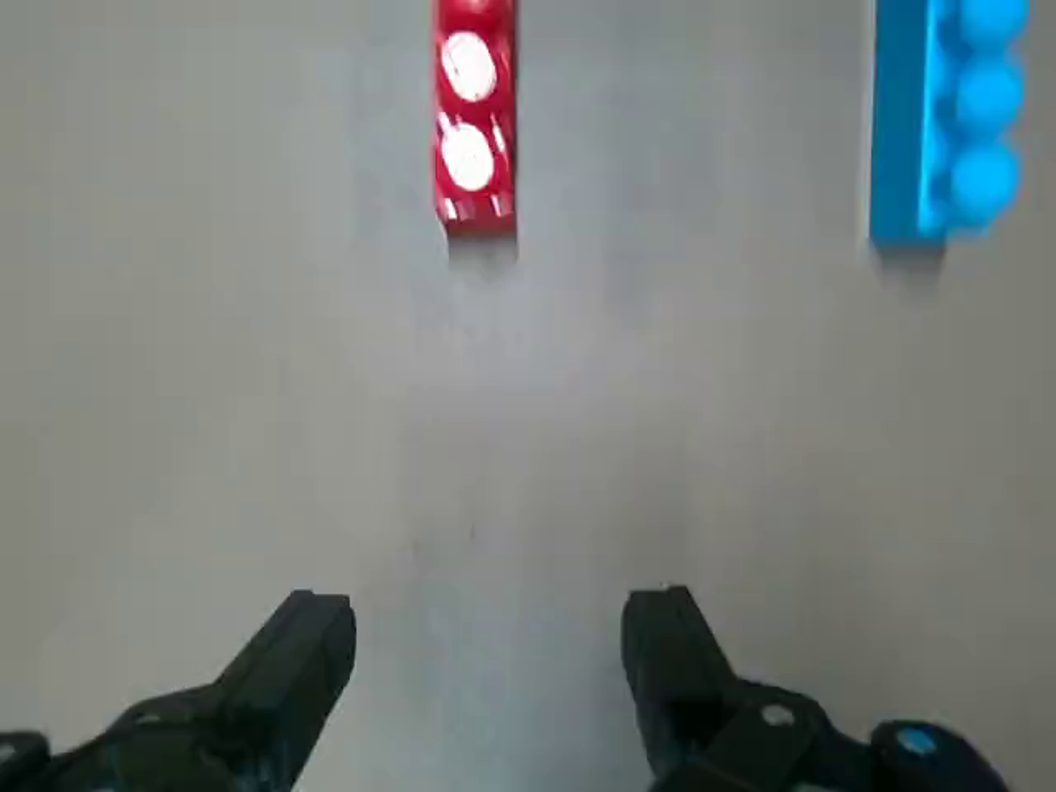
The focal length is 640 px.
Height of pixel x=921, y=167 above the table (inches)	1.3
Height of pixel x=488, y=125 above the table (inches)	1.6
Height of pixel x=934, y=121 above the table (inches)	1.4
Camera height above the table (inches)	11.6
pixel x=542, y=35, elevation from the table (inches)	0.0
